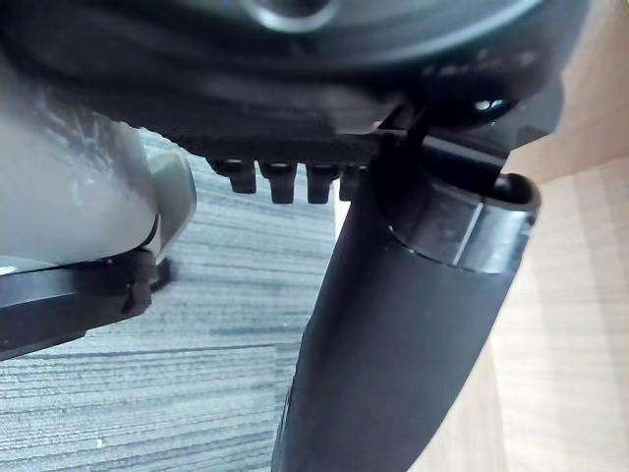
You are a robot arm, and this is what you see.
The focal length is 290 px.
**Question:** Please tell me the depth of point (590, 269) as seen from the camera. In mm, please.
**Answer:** about 498 millimetres

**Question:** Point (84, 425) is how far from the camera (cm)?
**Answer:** about 34.2 centimetres

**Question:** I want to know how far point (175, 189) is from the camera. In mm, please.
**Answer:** about 174 millimetres

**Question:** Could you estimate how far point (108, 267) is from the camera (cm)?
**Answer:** about 12.3 centimetres

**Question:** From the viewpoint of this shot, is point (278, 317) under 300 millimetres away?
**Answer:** nope

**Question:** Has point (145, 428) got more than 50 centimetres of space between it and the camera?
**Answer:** nope

